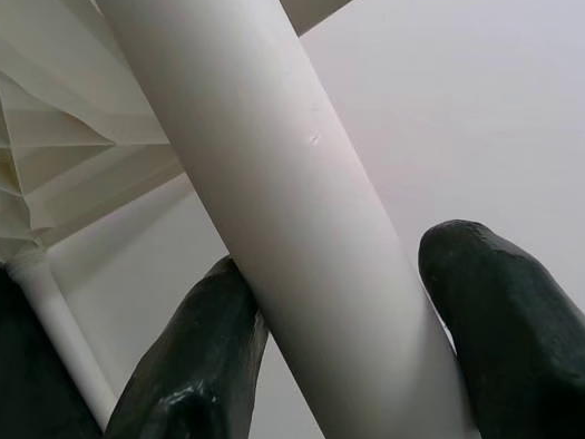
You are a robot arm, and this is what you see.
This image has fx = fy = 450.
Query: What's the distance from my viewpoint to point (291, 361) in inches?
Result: 3.2 inches
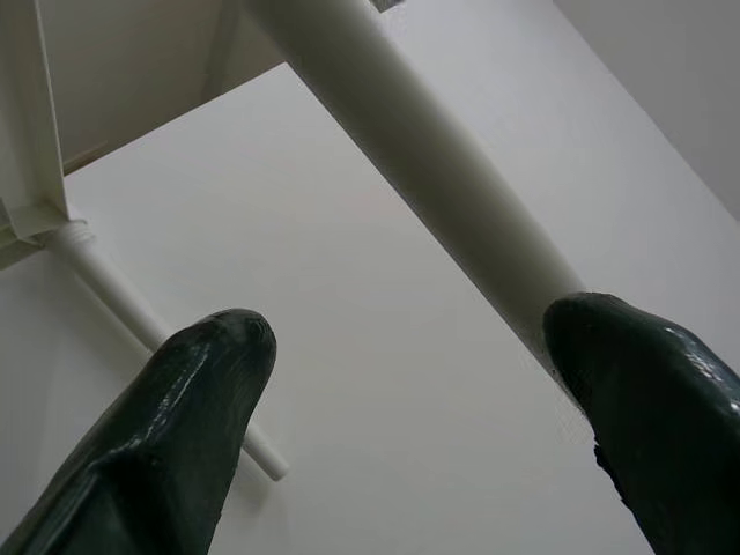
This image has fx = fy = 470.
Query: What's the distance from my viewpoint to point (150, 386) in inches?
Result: 2.5 inches
